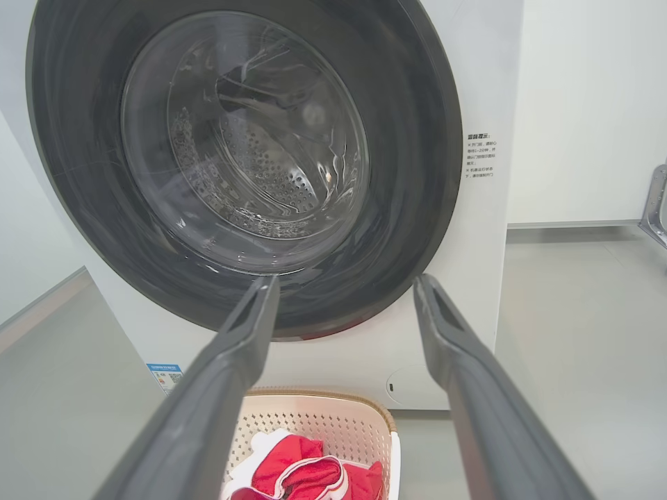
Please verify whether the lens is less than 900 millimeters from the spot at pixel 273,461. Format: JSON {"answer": true}
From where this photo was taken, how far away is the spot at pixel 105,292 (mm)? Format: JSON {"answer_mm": 541}
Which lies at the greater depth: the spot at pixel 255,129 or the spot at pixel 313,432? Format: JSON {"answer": "spot at pixel 313,432"}
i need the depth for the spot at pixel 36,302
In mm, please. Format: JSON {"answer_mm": 1139}
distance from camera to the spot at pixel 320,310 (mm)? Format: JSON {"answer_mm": 456}
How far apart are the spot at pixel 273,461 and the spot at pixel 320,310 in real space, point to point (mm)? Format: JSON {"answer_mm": 222}
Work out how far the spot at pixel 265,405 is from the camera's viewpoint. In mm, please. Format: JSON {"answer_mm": 510}
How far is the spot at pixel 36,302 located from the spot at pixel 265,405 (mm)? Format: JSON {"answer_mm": 1060}
